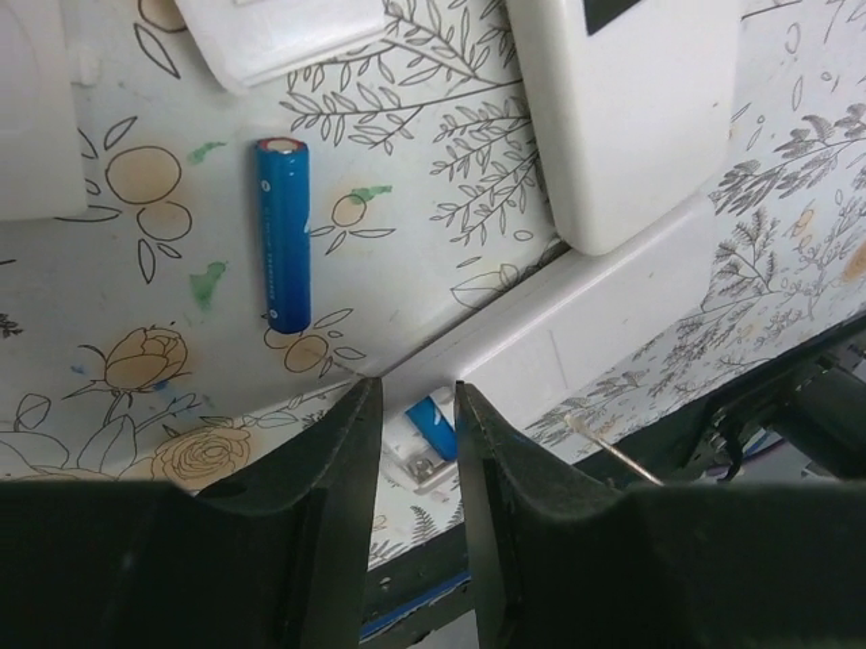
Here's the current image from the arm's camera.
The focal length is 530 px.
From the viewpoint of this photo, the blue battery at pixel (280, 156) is 0.099 meters away.
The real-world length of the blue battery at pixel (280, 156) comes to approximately 0.043 meters.
